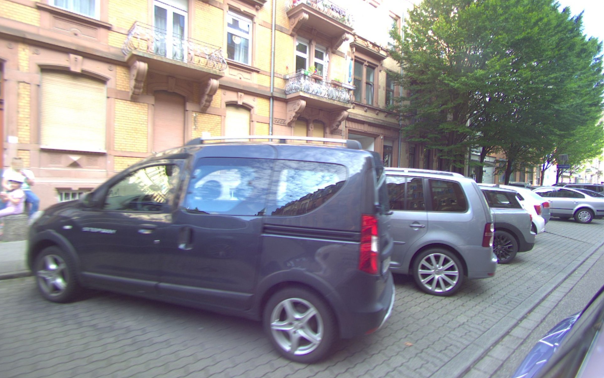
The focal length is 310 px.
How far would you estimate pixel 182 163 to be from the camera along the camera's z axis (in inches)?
120

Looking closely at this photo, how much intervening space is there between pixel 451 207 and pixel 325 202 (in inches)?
97.3

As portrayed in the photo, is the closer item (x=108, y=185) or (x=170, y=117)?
(x=108, y=185)

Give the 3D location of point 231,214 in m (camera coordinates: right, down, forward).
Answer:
(-0.61, 0.21, 2.73)

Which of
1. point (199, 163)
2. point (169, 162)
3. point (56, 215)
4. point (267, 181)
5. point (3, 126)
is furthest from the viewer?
point (3, 126)

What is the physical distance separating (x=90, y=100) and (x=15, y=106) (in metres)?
1.76

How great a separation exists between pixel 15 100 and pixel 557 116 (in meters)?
22.8

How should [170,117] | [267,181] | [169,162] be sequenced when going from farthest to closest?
[170,117], [169,162], [267,181]

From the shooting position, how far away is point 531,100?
16891 millimetres

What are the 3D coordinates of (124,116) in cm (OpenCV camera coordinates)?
(-567, -223, 992)

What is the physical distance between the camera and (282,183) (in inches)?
102

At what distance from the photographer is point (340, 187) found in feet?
8.41

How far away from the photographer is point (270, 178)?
106 inches

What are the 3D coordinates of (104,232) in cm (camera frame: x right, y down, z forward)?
(-202, 43, 318)

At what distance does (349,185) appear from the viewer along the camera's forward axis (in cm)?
249

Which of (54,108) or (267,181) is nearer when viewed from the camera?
(267,181)

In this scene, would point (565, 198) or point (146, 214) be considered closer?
point (146, 214)

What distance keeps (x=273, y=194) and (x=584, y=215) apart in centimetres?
1588

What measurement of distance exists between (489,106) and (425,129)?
5185 millimetres

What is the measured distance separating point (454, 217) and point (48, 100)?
10.7 meters

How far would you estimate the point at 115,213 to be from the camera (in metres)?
3.15

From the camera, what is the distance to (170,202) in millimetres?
2973

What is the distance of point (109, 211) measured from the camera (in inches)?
126
